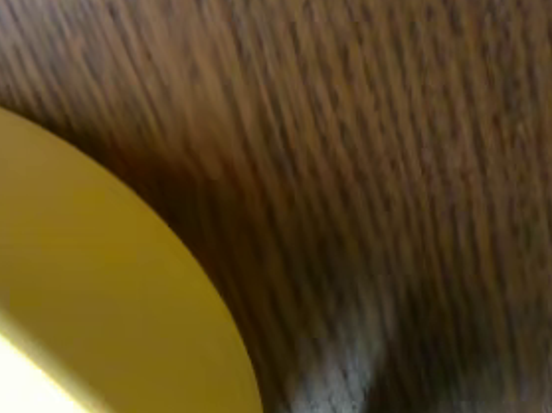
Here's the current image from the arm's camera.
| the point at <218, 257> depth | 3.6 inches |
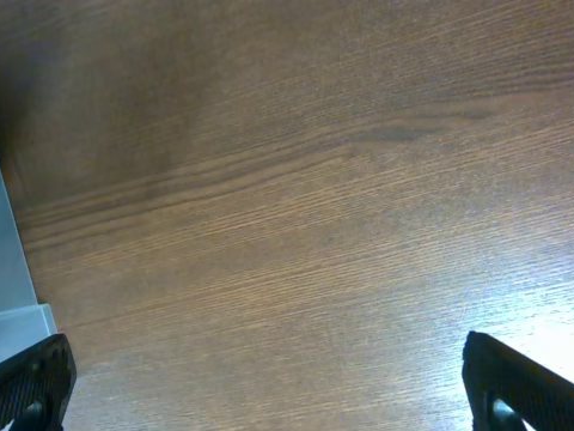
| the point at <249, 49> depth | 11.6 inches |
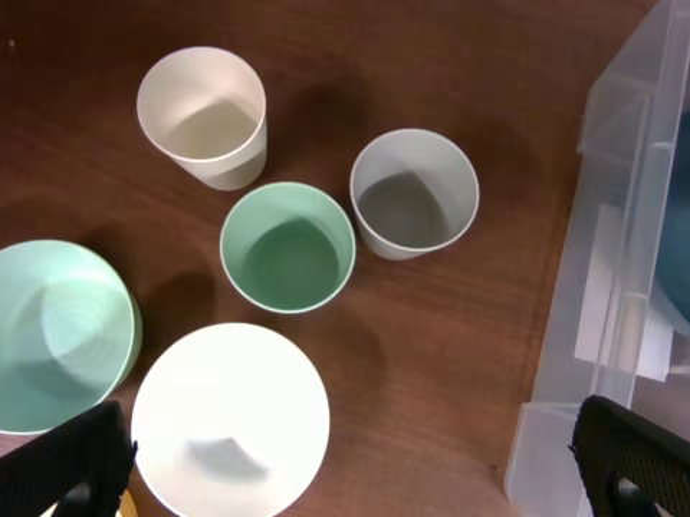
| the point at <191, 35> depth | 15.4 inches |
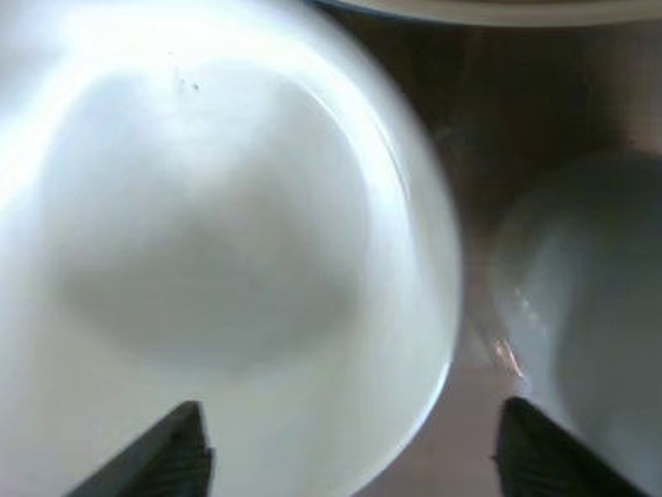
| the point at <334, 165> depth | 5.9 inches |
